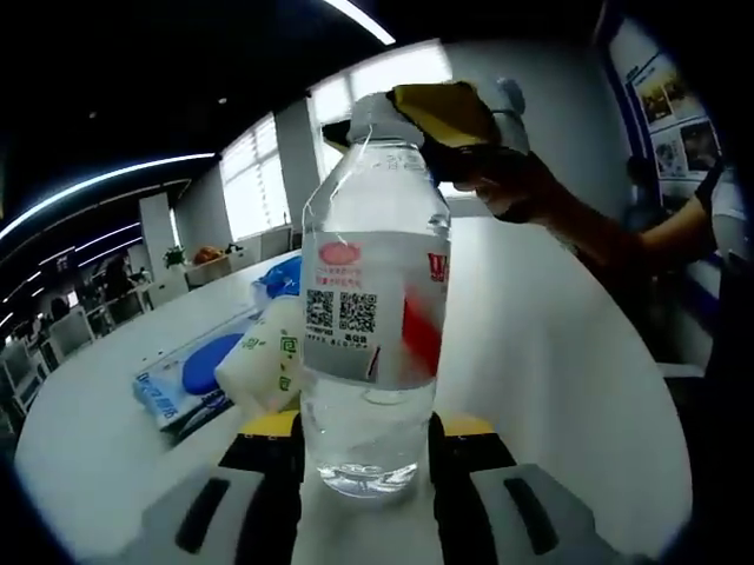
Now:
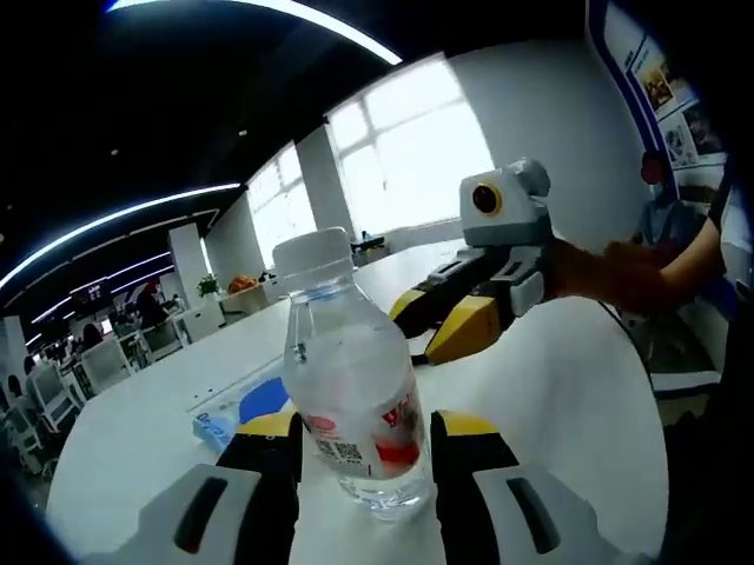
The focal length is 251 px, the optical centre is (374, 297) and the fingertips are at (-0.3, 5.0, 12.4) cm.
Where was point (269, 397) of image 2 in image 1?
[215, 354]
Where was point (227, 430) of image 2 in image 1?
[167, 393]
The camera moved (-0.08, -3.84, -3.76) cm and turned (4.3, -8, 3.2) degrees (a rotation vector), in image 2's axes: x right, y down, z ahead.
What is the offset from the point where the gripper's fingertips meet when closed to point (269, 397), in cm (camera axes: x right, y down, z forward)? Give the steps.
Match in image 1: (215, 354)
Lens distortion: too large to triangulate
Depth ≈ 27.6 cm
Right of the camera ≈ -13.1 cm
Down from the camera ≈ 12.5 cm
From the fingertips = (right, down, depth) - fingertips = (-13.1, 12.5, 27.6) - (-0.3, 5.0, 12.4) = (-12.8, 7.5, 15.2) cm
Between the fingers? no
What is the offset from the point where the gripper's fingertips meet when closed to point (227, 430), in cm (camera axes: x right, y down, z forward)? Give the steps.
Match in image 1: (167, 393)
Lens distortion: too large to triangulate
Depth ≈ 22.0 cm
Right of the camera ≈ -16.7 cm
Down from the camera ≈ 15.2 cm
From the fingertips = (right, down, depth) - fingertips = (-16.7, 15.2, 22.0) - (-0.3, 5.0, 12.4) = (-16.4, 10.2, 9.6) cm
Between the fingers? no
